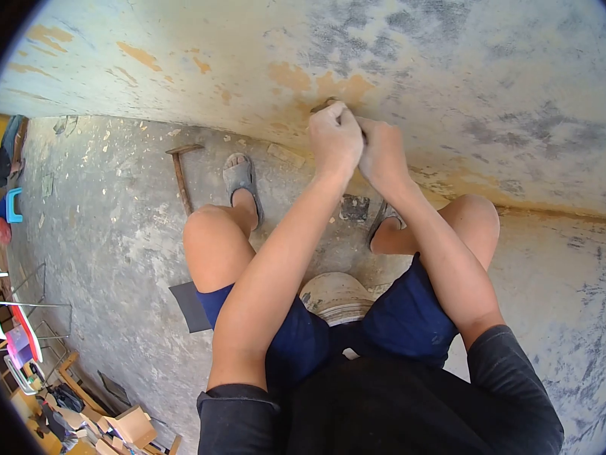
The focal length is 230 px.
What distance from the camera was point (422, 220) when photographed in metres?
0.283

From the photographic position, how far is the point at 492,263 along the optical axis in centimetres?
54.3

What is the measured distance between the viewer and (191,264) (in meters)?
0.297

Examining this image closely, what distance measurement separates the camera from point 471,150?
0.308 meters

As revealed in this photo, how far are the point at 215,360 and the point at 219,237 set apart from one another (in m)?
0.156

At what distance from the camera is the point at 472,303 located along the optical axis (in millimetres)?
259

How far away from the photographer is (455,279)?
274 mm

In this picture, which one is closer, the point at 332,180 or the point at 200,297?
the point at 332,180

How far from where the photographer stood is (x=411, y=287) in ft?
1.243

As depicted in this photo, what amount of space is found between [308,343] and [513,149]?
46.6 cm

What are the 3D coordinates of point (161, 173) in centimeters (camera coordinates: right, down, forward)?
(-56.7, -21.3, 78.9)

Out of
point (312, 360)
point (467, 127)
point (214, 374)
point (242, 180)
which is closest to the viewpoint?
point (214, 374)

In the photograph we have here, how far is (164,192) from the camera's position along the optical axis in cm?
80.1

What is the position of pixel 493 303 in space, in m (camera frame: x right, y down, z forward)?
(0.283, 0.115, 0.248)

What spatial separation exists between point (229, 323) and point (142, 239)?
84.7cm

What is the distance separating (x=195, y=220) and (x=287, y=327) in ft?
0.706

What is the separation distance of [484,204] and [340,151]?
0.887 ft

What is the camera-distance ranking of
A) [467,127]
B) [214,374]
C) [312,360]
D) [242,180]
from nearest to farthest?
[214,374], [467,127], [312,360], [242,180]

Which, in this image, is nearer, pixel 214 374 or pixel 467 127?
pixel 214 374

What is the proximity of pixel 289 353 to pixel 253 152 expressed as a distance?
2.203 feet

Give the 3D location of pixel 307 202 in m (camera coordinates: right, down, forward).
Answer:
(0.005, -0.028, 0.266)

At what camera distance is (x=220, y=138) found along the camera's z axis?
0.779 metres

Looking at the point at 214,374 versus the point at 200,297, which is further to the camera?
the point at 200,297
